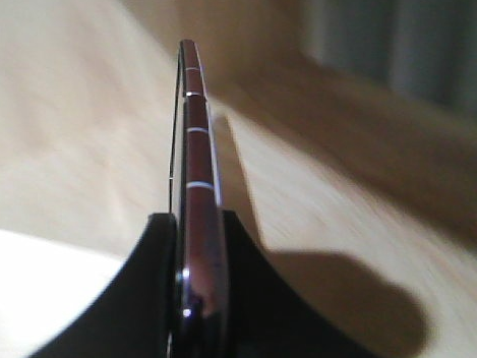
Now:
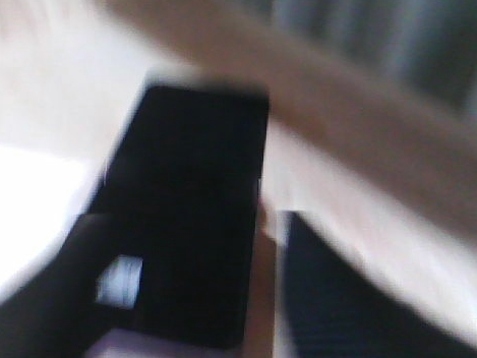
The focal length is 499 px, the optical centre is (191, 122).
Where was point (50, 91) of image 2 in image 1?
[140, 173]
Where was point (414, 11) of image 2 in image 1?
out of view
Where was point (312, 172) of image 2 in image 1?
[462, 274]
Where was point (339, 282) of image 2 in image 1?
on the gripper
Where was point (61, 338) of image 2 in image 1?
on the gripper
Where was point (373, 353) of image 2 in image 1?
on the gripper
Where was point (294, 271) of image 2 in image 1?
on the gripper
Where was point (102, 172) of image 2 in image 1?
hidden
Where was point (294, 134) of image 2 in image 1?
[431, 223]
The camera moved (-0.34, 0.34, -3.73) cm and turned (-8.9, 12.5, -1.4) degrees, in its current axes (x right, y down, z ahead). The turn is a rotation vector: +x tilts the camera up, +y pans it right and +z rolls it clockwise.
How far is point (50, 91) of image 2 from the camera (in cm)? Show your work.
Same point in image 1: (140, 173)
Lens distortion: small
Without the rotation = (140, 173) rotated by (8.9, -12.5, 1.4) degrees = (25, 93)
Parallax in x = 25 - 50 = -25 px
Pixels from centre = 25 - 191 = -166 px
Depth = (focal length * move right - pixels from centre * move ahead) / parallax = (499 * (-0.34) - (-166) * (-3.73)) / (-25) = (-169.66 - 619.18) / (-25) = -788.84 / (-25) = 31.6 cm
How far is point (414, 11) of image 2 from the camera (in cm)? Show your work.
Same point in image 1: out of view, so can't triangulate
Depth ≈ 35.0 cm
